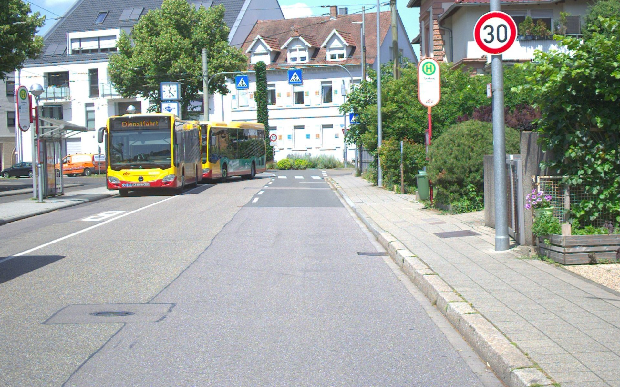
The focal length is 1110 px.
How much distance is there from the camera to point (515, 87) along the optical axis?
41.0m

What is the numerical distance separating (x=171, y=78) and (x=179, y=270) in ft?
187

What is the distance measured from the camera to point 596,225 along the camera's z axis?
1451cm

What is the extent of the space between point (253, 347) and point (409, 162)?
29.4 meters

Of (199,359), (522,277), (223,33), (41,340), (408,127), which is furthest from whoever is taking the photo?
(223,33)

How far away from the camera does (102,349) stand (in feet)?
29.6

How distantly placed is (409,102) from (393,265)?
86.7 ft

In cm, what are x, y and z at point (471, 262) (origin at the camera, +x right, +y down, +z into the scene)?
(218, 96, 1471)

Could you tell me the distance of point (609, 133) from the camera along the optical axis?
14.5 metres

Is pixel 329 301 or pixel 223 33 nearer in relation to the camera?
pixel 329 301

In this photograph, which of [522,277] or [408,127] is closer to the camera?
[522,277]

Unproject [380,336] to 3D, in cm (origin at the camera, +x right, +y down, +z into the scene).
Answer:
(64, 130, 984)

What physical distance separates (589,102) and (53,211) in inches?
772

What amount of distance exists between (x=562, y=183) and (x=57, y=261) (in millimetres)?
7507

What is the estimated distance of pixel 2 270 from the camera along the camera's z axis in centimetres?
1545

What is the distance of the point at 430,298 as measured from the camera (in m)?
12.5

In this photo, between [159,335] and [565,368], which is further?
[159,335]

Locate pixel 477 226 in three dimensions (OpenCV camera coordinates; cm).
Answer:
(306, 66, 1998)

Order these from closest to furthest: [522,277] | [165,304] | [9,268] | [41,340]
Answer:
[41,340], [165,304], [522,277], [9,268]

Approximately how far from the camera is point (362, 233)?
22465 millimetres

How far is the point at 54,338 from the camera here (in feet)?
31.5

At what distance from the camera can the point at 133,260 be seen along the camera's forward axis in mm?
16747

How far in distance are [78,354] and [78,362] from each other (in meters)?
0.31
